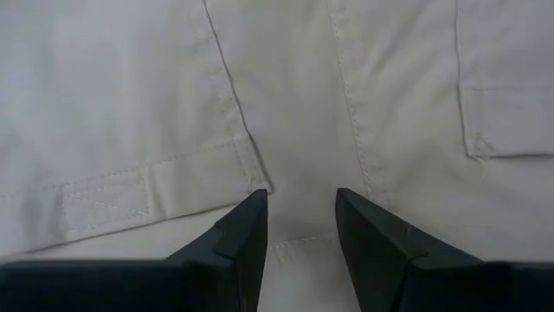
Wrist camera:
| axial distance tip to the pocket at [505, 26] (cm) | 3.6 |
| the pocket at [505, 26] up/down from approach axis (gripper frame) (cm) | 6.6 up |
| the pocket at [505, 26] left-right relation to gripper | right |
